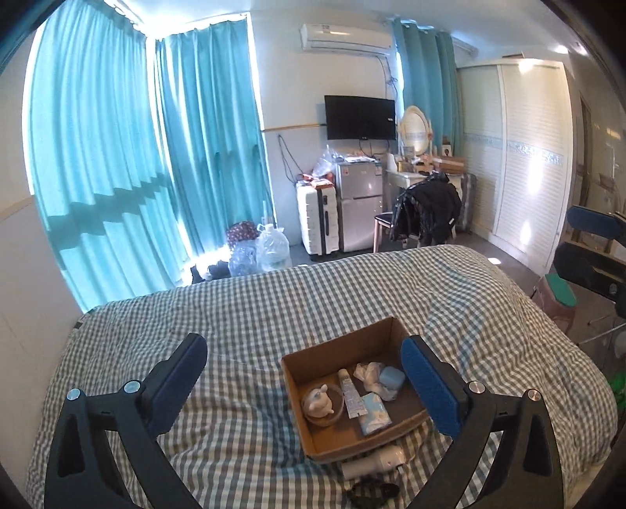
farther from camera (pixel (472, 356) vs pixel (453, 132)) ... pixel (453, 132)
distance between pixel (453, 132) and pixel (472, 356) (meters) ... 2.79
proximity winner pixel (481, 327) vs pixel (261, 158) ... pixel (481, 327)
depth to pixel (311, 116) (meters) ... 1.87
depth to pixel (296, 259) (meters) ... 2.18
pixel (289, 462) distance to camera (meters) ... 0.30
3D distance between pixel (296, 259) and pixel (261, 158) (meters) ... 1.01
